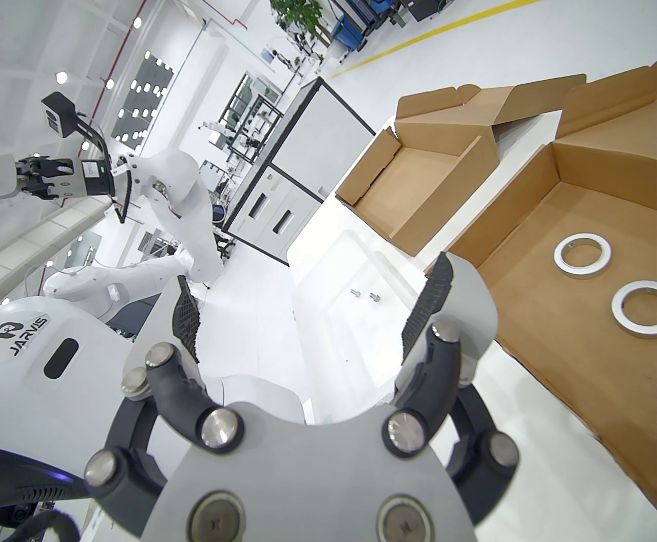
Prompt: i need the depth for the point at [532, 423]
Response: 8.8 inches

Prompt: Could you estimate how far the point at [102, 12] is from the camera?
Response: 127.7 inches

Prompt: How far away does the point at [556, 442] sit from the point where this was shot?
Response: 7.9 inches

